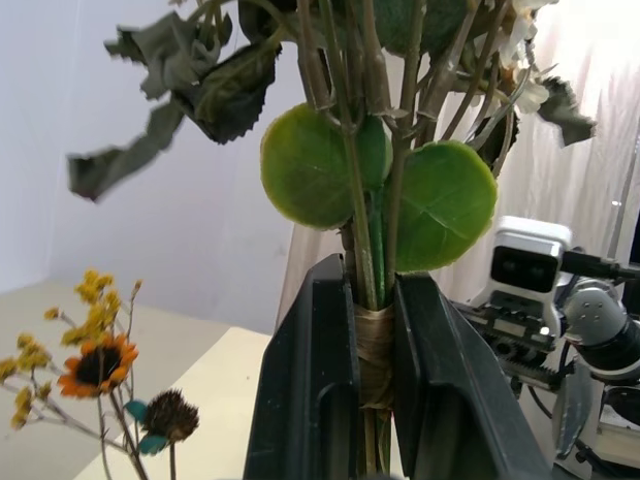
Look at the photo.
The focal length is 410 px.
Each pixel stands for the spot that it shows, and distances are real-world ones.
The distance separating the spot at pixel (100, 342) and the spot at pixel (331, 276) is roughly 20.1 centimetres.
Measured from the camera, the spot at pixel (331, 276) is 8.3 centimetres away.
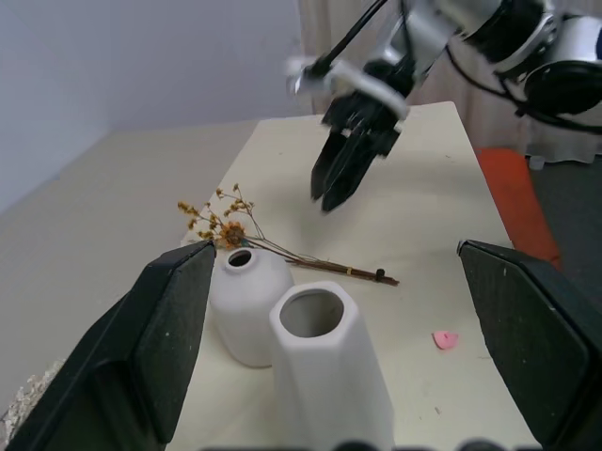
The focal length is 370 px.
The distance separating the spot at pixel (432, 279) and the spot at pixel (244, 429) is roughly 21.5 centimetres.
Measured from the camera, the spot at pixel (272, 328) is 17.2 centimetres away.
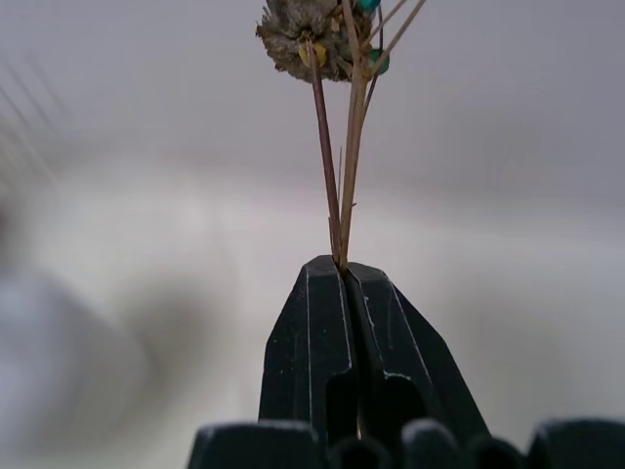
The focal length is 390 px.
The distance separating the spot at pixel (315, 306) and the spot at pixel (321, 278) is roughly 0.9 centimetres.
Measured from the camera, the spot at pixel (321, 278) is 7.9 centimetres away.
